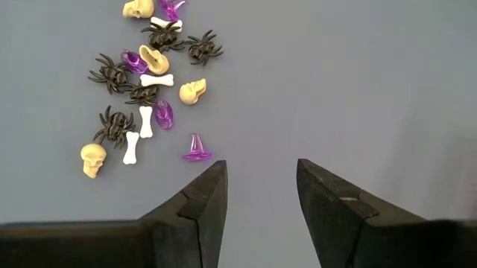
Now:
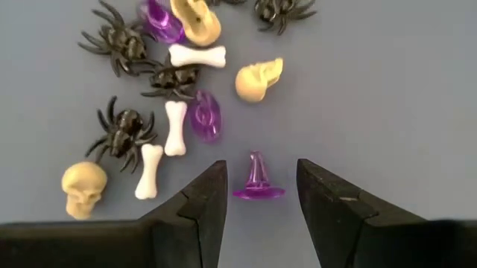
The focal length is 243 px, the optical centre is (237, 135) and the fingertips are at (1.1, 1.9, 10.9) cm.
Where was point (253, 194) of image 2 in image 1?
[193, 156]
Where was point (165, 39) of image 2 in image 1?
[138, 72]
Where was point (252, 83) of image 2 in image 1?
[187, 93]
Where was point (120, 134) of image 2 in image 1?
[113, 126]
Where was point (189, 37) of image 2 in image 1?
[151, 70]
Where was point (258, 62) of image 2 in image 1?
[192, 81]
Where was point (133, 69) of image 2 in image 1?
[120, 89]
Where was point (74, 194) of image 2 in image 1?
[88, 160]
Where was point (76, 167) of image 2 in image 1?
[88, 146]
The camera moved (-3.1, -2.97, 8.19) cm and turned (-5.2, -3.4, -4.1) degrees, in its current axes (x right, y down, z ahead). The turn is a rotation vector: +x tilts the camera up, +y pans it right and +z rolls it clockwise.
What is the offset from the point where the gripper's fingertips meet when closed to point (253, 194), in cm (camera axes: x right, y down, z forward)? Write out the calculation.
Match in image 1: (193, 156)
Lens distortion: small
With the camera's turn undone = (193, 156) rotated by (5.2, 3.4, 4.1) degrees = (207, 131)
Disparity in y = 131 - 194 = -63 px
Pixels from centre = 131 - 135 = -4 px
Depth = (focal length * move down - pixels from centre * move ahead) / disparity = (243 * (-2.97) - (-4) * 8.19) / (-63) = (-721.71 - (-32.76)) / (-63) = -688.95 / (-63) = 10.9 cm
Right of the camera = (x - centre x) * depth / focal length = (253 - 237) * 10.9 / 243 = 0.7 cm
Down from the camera = (y - centre y) * depth / focal length = (194 - 135) * 10.9 / 243 = 2.6 cm
Offset = (right, down, depth) - fingertips = (0.7, 2.6, 10.9) - (1.1, 1.9, 10.9) = (-0.4, 0.7, 0.0) cm
Between the fingers? yes
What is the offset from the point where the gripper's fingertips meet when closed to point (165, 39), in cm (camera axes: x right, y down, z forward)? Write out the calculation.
Match in image 1: (138, 72)
Lens distortion: small
With the camera's turn undone = (138, 72) rotated by (5.2, 3.4, 4.1) degrees = (157, 43)
Disparity in x = 157 - 165 = -8 px, too small to triangulate
Depth ≈ 10.9 cm
Right of the camera = (x - centre x) * depth / focal length = (165 - 237) * 10.9 / 243 = -3.2 cm
Down from the camera = (y - centre y) * depth / focal length = (39 - 135) * 10.9 / 243 = -4.3 cm
Offset = (right, down, depth) - fingertips = (-3.2, -4.3, 10.9) - (1.1, 1.9, 10.9) = (-4.3, -6.2, 0.0) cm
Between the fingers? no
